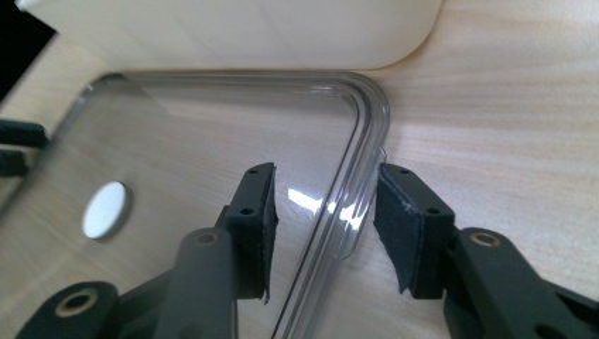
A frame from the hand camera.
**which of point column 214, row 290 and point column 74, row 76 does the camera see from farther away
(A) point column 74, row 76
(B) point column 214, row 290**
(A) point column 74, row 76

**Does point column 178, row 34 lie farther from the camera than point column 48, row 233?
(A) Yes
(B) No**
(B) No

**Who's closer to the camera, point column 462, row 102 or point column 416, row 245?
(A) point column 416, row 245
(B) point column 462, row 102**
(A) point column 416, row 245

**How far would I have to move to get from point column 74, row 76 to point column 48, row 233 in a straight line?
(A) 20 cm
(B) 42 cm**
(A) 20 cm

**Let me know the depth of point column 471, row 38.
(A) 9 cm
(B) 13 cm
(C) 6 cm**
(B) 13 cm

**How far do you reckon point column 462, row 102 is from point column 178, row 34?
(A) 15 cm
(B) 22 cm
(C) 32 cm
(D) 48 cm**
(A) 15 cm

